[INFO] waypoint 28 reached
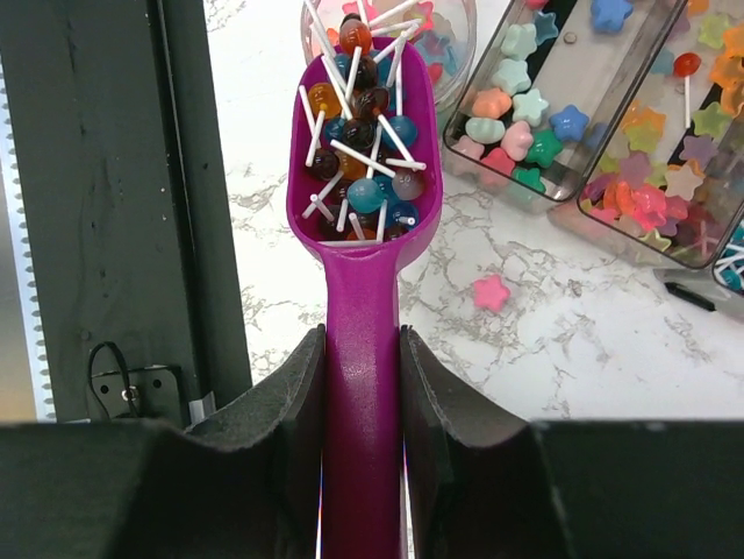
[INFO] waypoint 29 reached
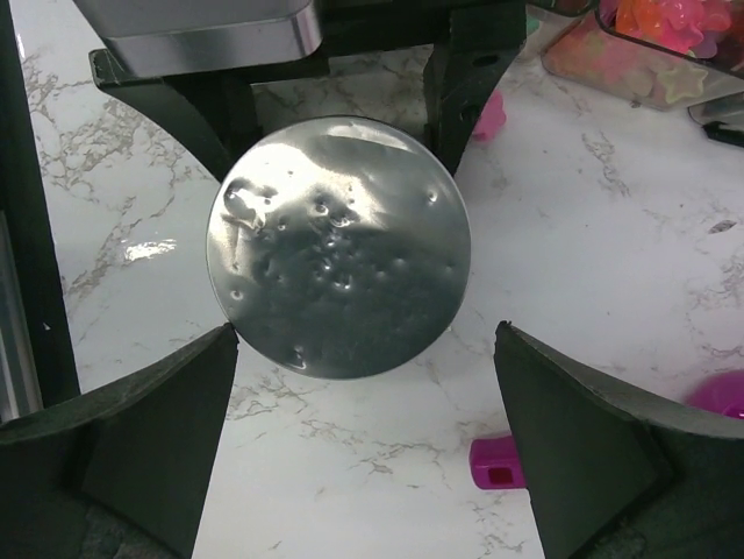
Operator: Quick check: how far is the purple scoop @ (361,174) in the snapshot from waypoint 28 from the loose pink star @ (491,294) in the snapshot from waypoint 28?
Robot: It's about 0.143 metres.
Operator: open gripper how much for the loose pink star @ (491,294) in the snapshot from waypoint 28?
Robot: About 0.022 metres across.
